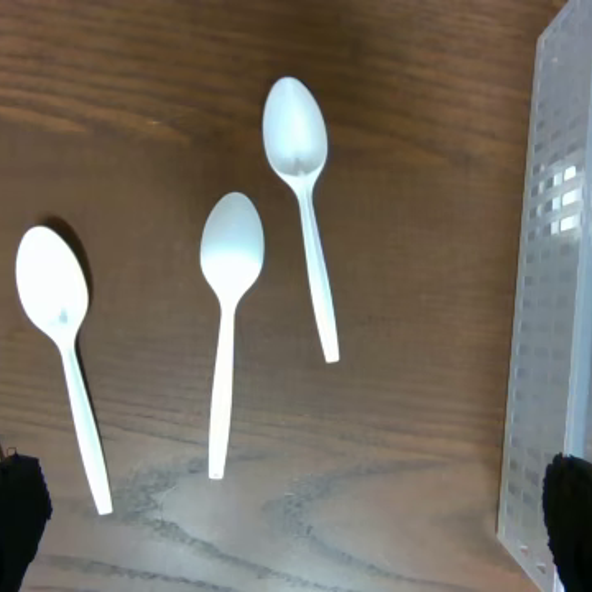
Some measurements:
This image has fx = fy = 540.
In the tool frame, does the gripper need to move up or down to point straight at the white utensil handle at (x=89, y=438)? The gripper should go down.
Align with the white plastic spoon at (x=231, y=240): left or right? Pretty sure it's left.
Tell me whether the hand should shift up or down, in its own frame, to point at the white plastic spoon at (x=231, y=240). You'd move down.
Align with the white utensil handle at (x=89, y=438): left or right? Pretty sure it's left.
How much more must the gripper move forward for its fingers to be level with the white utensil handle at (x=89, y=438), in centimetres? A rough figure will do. Around 17 centimetres forward.
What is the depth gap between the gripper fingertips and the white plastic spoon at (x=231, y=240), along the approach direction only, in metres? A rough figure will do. Looks like 0.23 metres.
